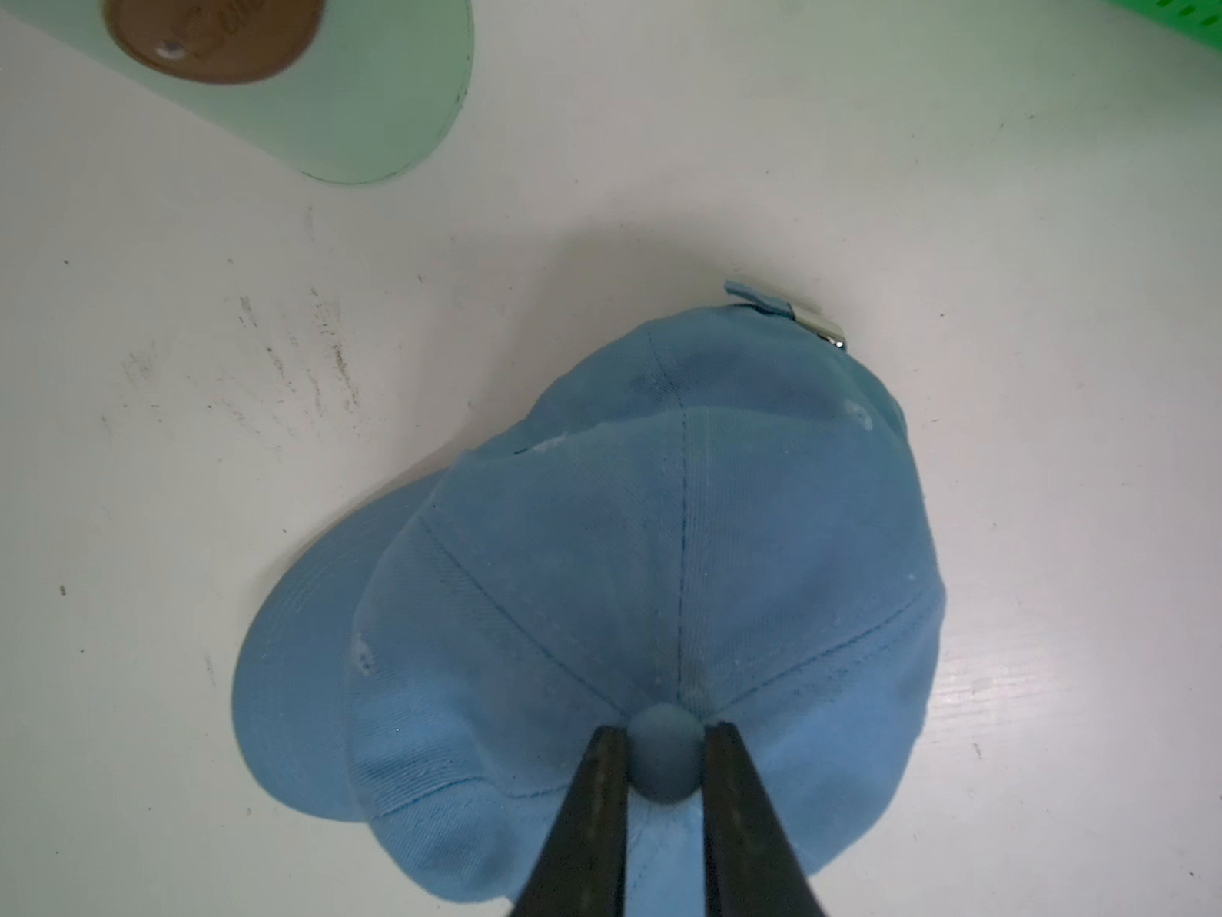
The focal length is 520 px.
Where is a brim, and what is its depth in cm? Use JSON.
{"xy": [297, 645], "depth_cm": 23.6}
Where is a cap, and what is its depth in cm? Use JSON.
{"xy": [665, 565], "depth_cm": 10.5}
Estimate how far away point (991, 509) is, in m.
0.202
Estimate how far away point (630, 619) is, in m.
0.103
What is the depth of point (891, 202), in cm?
19.5
